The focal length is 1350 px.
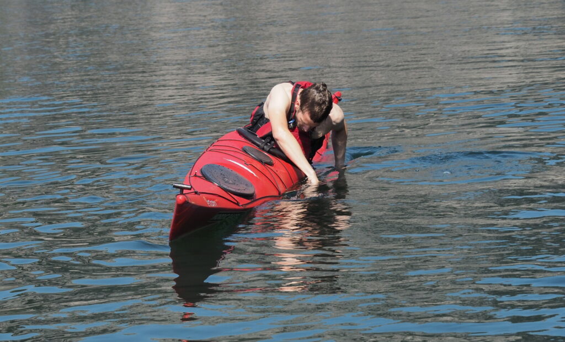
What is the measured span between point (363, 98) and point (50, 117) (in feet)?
21.2

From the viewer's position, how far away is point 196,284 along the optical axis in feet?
36.5

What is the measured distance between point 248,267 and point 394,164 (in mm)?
6845

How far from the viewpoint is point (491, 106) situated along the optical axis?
966 inches

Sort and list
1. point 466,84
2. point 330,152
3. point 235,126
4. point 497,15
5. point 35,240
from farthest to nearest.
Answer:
point 497,15 > point 466,84 > point 235,126 > point 330,152 > point 35,240

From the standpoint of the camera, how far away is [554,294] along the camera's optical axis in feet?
31.7

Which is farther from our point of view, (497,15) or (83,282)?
(497,15)

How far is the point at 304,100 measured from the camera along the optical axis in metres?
14.6

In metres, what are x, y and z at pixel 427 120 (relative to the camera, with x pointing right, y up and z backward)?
(2.48, 0.86, -23.20)

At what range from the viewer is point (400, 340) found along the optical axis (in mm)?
8711

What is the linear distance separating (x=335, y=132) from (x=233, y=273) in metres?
6.28

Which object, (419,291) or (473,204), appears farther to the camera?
(473,204)

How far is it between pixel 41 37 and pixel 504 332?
52.8 metres

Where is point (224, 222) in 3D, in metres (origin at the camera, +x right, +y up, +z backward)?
(-0.61, -0.55, -14.41)

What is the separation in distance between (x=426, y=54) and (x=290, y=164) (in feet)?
74.4

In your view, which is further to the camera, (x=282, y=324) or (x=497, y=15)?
(x=497, y=15)

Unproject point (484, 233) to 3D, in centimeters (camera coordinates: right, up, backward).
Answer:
(185, -58, -1237)

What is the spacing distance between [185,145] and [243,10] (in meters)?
55.2

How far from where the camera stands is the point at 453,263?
36.4 ft

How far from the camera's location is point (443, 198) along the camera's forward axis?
14781 mm

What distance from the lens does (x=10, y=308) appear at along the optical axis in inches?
413

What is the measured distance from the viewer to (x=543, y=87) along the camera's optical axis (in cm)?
2680

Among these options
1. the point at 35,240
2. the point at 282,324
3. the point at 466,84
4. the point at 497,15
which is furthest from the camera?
the point at 497,15
